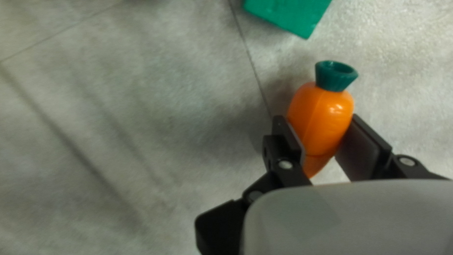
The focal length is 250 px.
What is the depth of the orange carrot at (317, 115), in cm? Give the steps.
True span ≈ 3.3 cm
Opposite edges: (291, 102), (346, 130)
Span in pixels = √((346 − 291)² + (130 − 102)²) = 62 px
Distance from the camera = focal length × true span / span in pixels = 250 × 3.3 / 62 = 13.3 cm
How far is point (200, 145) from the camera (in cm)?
19.5
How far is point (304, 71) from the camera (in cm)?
15.9
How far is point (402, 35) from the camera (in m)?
0.145
